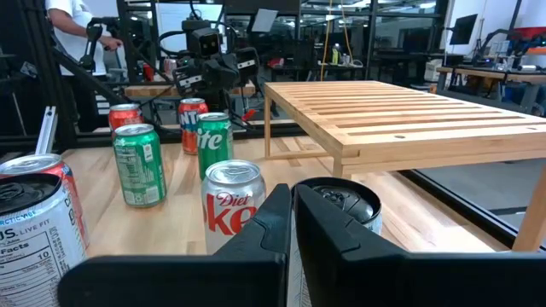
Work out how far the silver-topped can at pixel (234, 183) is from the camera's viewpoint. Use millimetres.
Its depth is about 256 mm.
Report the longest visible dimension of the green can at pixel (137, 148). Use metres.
Roughly 0.132 m.
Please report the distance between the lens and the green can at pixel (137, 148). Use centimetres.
It's 39.9 cm away.
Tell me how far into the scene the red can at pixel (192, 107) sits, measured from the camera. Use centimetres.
Depth: 62.2 cm.
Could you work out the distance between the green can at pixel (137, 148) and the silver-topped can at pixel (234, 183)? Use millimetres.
I get 217 mm.
